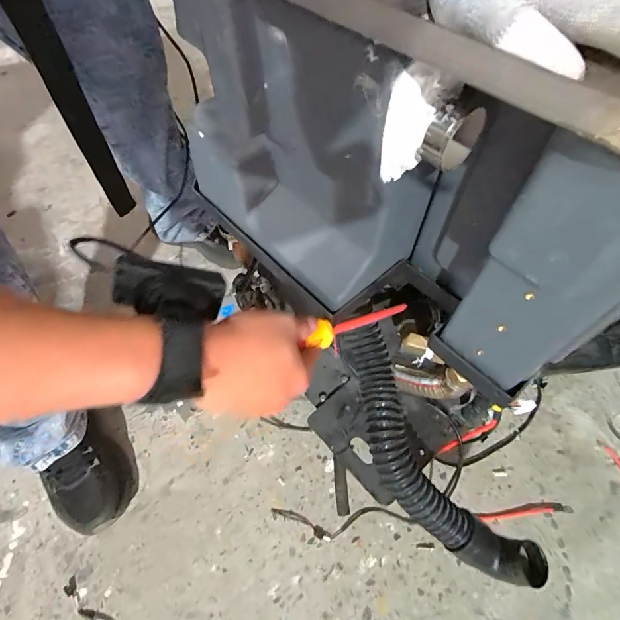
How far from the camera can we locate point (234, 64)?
0.820 ft

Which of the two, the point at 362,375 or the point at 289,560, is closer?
the point at 362,375

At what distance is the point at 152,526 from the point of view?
0.59 m

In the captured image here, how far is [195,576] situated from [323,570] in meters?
0.19

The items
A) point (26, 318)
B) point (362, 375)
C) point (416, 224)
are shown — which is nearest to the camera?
point (26, 318)

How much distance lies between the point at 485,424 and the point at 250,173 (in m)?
0.44

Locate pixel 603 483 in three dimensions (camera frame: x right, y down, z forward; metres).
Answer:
(0.476, 0.283, 0.621)

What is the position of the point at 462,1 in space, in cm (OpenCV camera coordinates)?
(6.4, -12.9, 16.0)

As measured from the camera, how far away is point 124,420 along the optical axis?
0.67m

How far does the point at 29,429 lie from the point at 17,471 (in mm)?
179

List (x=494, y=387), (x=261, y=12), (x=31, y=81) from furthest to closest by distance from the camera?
1. (x=31, y=81)
2. (x=494, y=387)
3. (x=261, y=12)

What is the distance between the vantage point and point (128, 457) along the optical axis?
0.64 metres

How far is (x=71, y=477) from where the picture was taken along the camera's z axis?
574 millimetres

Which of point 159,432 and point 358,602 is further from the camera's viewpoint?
point 159,432

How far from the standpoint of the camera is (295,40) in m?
0.22

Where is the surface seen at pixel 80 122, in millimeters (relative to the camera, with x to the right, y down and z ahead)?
(-252, -206, 420)

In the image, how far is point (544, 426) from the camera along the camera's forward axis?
679mm

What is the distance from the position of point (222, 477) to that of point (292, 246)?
1.471ft

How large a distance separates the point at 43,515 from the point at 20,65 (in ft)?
4.50

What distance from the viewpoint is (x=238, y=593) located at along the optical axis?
0.55 m

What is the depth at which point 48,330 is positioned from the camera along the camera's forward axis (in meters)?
0.18

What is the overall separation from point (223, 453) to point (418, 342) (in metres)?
0.43

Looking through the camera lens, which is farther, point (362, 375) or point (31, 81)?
point (31, 81)
